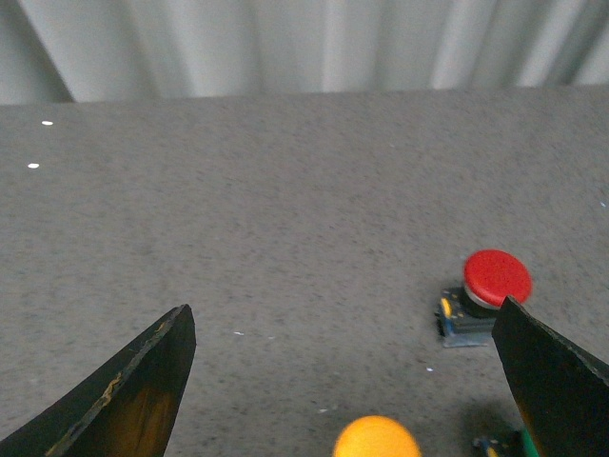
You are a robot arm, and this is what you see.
How far do the arm's fingertips sit from the red button?
a: 156 millimetres
b: 19 millimetres
c: 38 millimetres
d: 77 millimetres
a: 156 millimetres

Do you need to move left to be aligned with the yellow cap?
a: No
b: Yes
a: No

Tell me whether the jaws would still fall short of the yellow cap once pushed 10 millimetres along their axis.
a: Yes
b: No
a: Yes

